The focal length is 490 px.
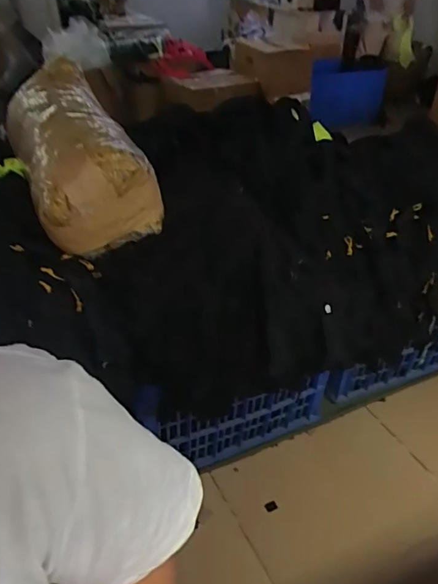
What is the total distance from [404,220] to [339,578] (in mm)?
954

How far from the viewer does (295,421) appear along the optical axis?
159.5 centimetres

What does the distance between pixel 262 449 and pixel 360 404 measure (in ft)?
1.370

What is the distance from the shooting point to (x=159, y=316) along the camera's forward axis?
94.3 cm

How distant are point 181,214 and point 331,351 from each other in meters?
0.479

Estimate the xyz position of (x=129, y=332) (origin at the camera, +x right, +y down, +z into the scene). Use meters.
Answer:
(-0.174, 0.079, 0.951)

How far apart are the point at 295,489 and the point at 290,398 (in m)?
0.266

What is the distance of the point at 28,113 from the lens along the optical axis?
1.111 metres

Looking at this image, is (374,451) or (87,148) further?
(374,451)

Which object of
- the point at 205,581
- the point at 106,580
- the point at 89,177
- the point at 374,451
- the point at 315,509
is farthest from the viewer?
the point at 374,451

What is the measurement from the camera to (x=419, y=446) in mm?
1595

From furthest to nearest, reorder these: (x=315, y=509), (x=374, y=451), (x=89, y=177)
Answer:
(x=374, y=451)
(x=315, y=509)
(x=89, y=177)

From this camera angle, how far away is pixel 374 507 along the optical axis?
144.2 centimetres

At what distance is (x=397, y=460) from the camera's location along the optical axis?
1.557 m

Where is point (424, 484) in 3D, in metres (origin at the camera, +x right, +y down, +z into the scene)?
(0.625, 0.585, 1.490)

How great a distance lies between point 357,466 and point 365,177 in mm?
888

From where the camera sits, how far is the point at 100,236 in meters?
0.944

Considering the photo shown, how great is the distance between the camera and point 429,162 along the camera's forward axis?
1.393 meters

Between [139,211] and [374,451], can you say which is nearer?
[139,211]

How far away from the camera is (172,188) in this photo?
1334 millimetres

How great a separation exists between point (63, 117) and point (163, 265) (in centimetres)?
37.4

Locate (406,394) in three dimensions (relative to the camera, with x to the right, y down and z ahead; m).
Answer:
(0.678, 0.371, 1.771)

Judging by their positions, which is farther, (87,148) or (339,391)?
(339,391)
